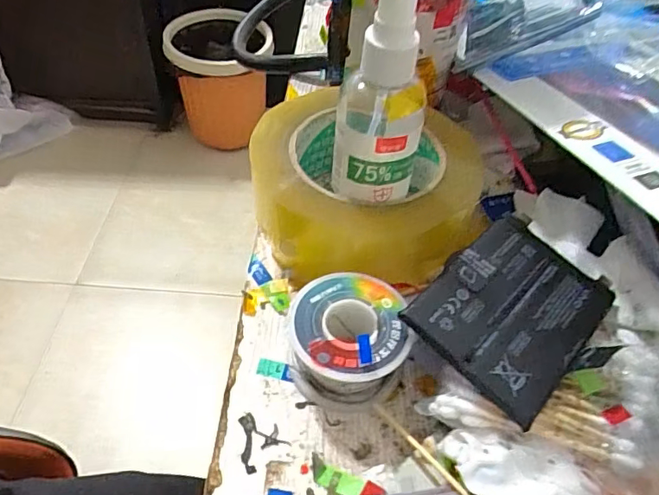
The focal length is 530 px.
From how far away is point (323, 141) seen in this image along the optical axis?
319 mm

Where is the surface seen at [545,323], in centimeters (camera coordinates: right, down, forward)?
(9.4, 3.3, 23.1)

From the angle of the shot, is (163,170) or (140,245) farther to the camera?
(163,170)

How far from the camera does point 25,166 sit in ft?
4.70

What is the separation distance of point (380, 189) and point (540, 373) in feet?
0.35

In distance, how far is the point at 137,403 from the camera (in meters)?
1.04

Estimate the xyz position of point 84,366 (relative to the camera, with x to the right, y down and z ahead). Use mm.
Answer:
(-489, 237, 1053)

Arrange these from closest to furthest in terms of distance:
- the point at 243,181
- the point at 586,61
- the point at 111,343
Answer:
the point at 586,61, the point at 111,343, the point at 243,181

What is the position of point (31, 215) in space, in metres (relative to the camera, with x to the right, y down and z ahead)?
(-0.733, -0.078, 1.301)

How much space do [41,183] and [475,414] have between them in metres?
1.45

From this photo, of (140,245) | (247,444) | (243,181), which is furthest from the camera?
(243,181)

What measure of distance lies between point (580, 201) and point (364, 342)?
15.5cm

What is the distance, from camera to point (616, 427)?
204 mm

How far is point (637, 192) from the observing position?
22.7cm

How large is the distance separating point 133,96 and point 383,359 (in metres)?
1.47

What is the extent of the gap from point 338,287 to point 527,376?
87mm

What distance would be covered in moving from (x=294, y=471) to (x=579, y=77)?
0.27 m

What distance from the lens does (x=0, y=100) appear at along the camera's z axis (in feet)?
4.40

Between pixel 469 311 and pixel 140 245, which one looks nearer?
pixel 469 311

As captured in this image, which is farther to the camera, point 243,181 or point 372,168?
point 243,181

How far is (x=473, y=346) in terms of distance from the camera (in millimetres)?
217

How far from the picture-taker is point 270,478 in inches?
8.38

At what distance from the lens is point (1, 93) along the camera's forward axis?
1348mm
